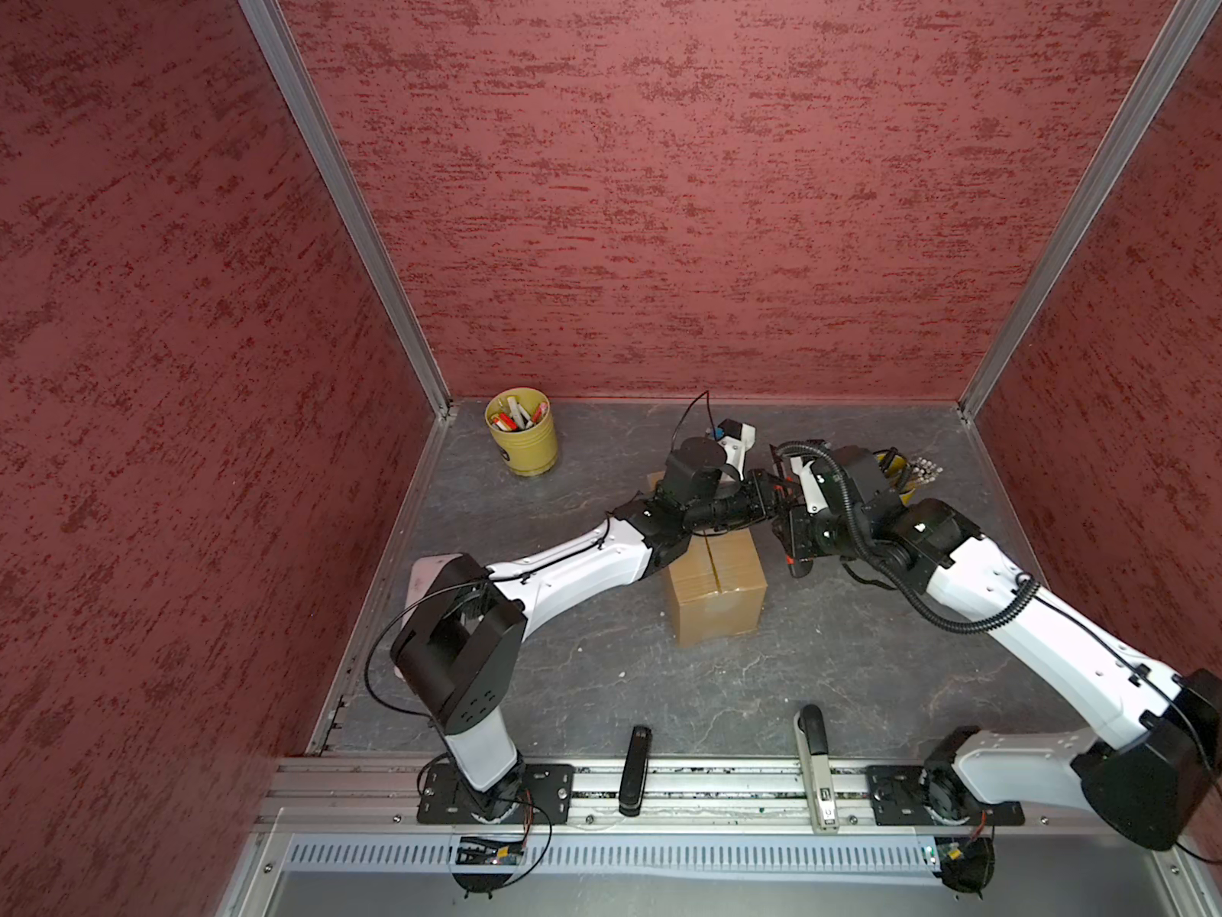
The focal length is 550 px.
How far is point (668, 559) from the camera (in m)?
0.64
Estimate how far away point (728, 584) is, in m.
0.78
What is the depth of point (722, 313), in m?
1.08
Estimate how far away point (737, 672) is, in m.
0.87
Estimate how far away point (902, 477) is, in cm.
59.1
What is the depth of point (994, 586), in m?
0.49
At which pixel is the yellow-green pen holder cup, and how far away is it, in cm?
(529, 447), 100.2 cm
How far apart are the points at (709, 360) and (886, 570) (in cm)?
73.5
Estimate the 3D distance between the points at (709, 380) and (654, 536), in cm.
65.6
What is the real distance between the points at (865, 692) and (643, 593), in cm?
38.5
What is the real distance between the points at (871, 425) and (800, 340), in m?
0.25
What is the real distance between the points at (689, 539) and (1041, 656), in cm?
36.1
